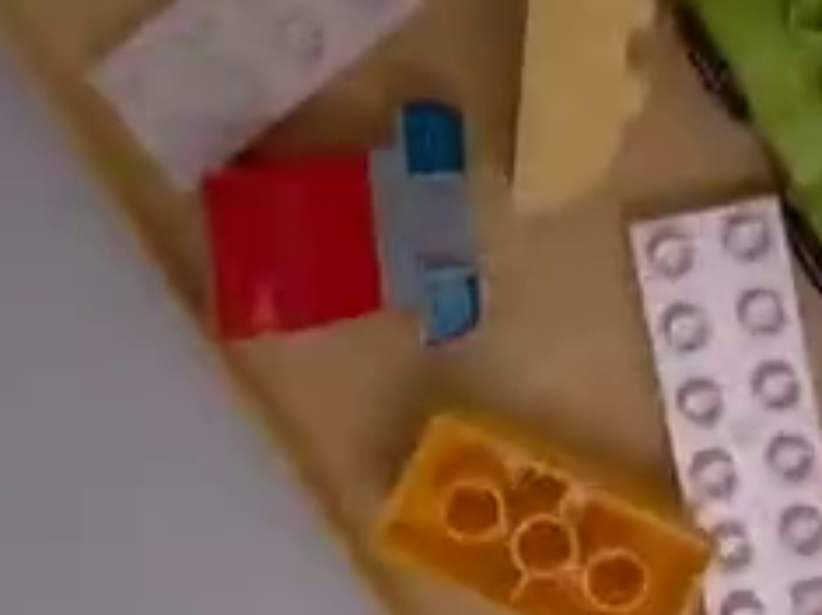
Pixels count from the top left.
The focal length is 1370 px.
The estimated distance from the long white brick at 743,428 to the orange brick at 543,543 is 1.9 inches.
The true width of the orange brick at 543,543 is 1.3 inches.
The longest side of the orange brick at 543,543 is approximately 2.6 inches.
